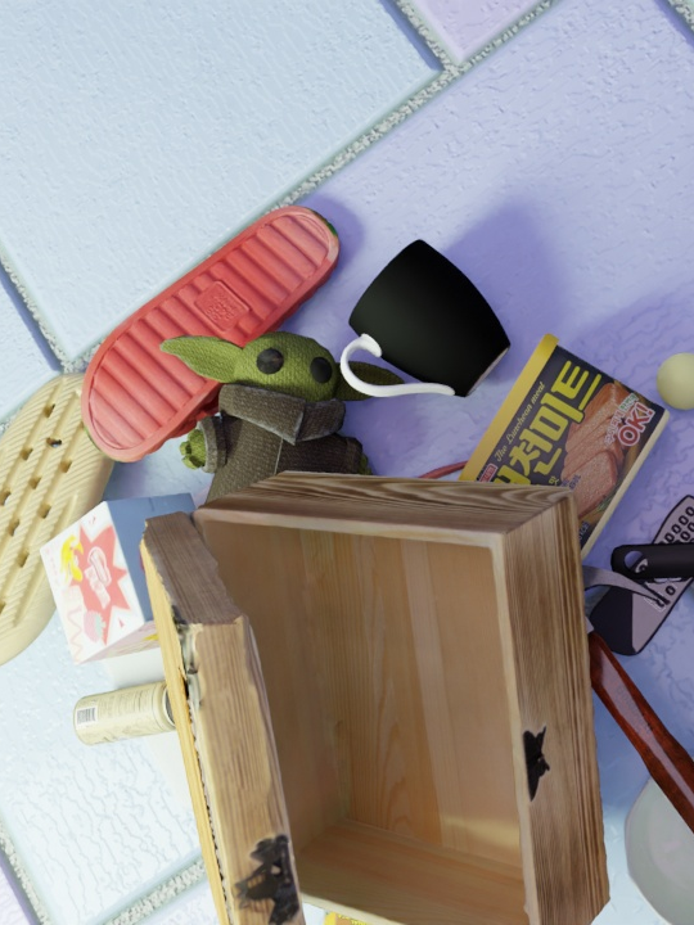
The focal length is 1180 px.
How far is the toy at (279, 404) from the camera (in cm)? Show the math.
Edges: (182, 457), (367, 457)
True span ~ 13.4 cm
Span in the image = 367 - 182 = 185 px
Distance from the camera = focal length * true span / span in the image = 1180 * 13.4 / 185 = 85.5 cm
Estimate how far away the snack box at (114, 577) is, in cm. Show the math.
Edges: (117, 499), (117, 653)
True span ~ 11.1 cm
Span in the image = 653 - 499 = 154 px
Distance from the camera = focal length * true span / span in the image = 1180 * 11.1 / 154 = 85.1 cm
